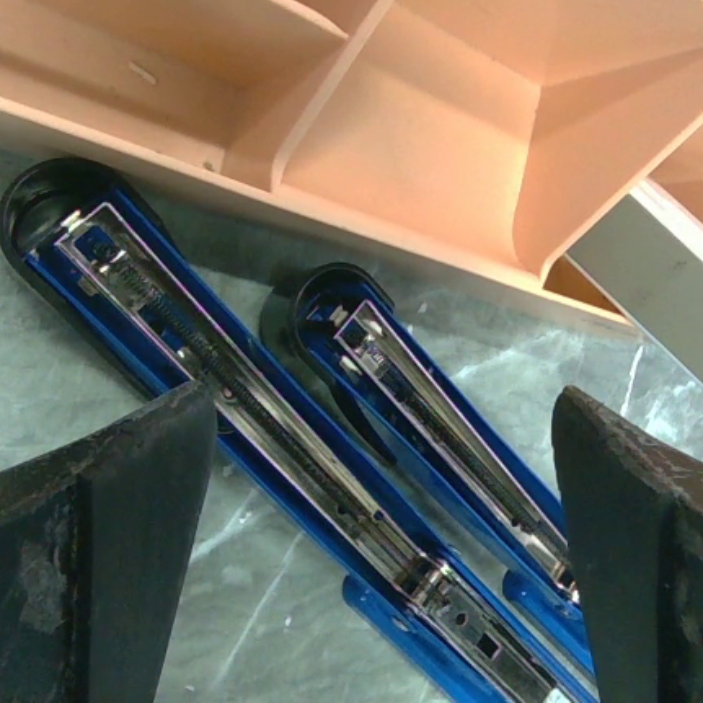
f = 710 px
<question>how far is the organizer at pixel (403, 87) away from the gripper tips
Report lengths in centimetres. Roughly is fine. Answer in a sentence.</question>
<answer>The gap is 8cm.</answer>
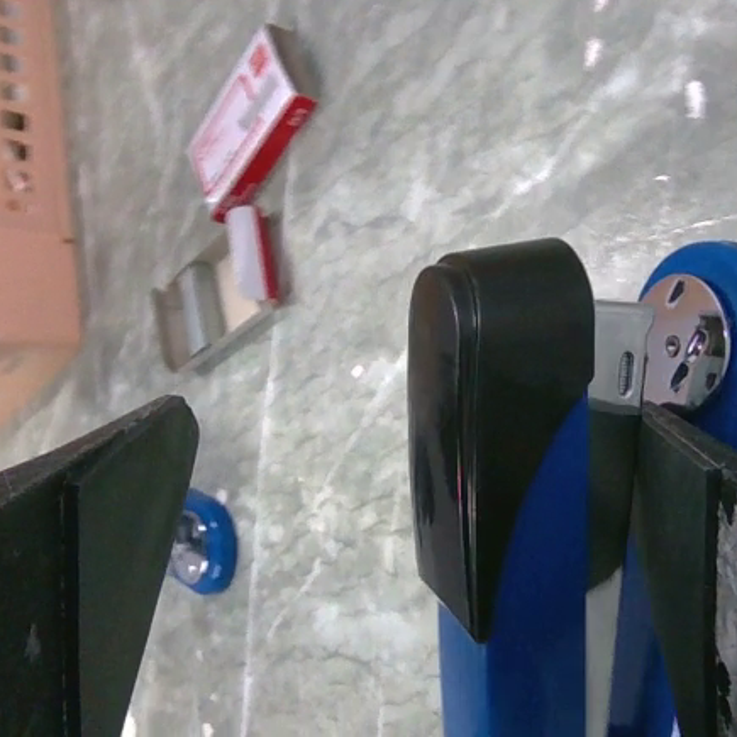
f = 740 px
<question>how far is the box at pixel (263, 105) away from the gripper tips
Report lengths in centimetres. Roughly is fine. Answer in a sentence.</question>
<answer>The gap is 16cm.</answer>
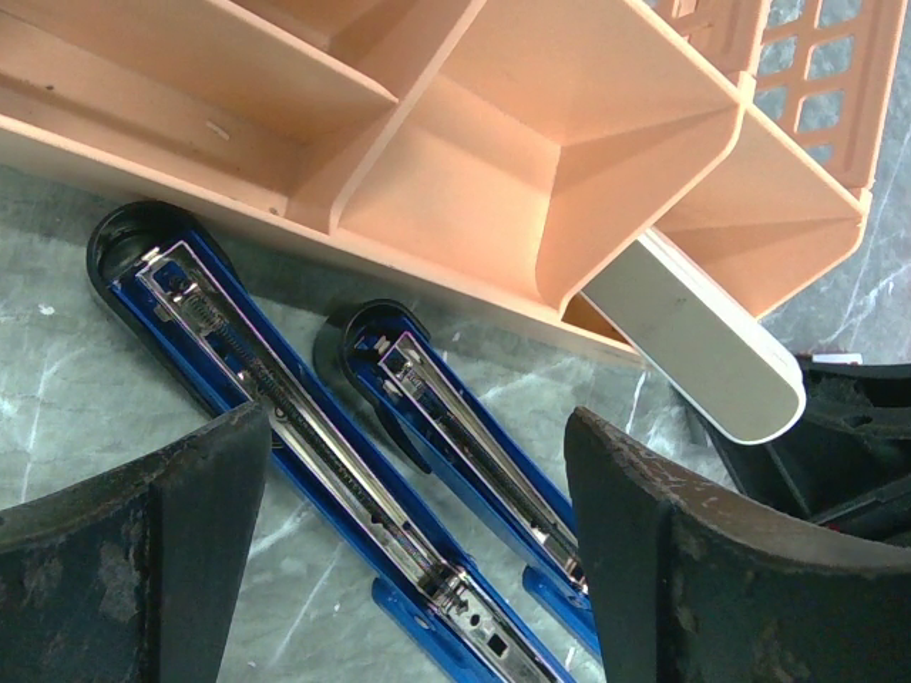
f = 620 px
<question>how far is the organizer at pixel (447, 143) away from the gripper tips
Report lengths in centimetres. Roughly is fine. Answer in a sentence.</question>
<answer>The gap is 8cm.</answer>
